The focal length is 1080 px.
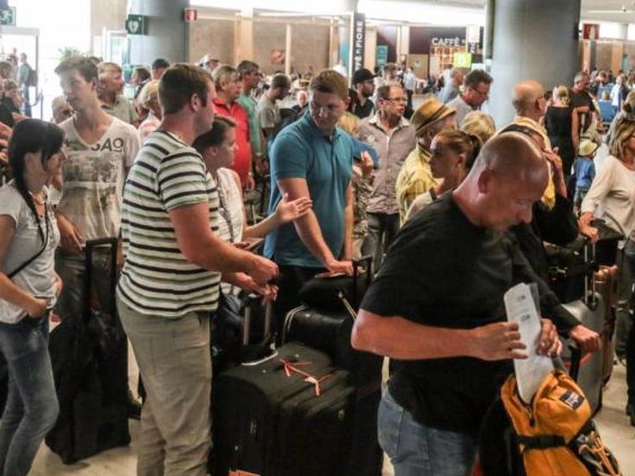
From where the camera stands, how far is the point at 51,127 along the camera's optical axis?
370cm

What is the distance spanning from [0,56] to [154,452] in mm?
17338

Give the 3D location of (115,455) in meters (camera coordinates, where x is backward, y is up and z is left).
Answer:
(-4.67, -0.94, 0.87)

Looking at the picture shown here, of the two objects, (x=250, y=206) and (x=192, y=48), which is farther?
(x=192, y=48)

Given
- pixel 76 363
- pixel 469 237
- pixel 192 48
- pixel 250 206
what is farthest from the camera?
pixel 192 48

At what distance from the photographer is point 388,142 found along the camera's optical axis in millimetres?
6924

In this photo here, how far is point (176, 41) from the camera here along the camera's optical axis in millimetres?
17626

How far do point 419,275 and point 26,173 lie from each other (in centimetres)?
181

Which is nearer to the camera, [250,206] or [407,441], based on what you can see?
[407,441]

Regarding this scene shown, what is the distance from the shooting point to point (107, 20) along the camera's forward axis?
2837 centimetres

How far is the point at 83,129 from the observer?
4.68 m

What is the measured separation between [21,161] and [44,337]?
639mm

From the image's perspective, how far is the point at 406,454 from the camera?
2.53 m

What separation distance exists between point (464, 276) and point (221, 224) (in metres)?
1.89

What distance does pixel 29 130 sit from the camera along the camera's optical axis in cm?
366

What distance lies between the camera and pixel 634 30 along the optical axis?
4617cm

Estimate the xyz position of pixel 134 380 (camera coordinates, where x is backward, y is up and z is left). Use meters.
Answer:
(-5.81, -0.76, 0.98)

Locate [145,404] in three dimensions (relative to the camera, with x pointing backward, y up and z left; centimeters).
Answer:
(-368, -56, 58)

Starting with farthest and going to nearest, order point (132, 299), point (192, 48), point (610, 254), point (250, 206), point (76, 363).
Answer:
1. point (192, 48)
2. point (250, 206)
3. point (610, 254)
4. point (76, 363)
5. point (132, 299)

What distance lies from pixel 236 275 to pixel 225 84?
4521 millimetres

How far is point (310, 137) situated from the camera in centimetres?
450

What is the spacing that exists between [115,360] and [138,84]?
304 inches

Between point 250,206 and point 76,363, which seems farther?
point 250,206
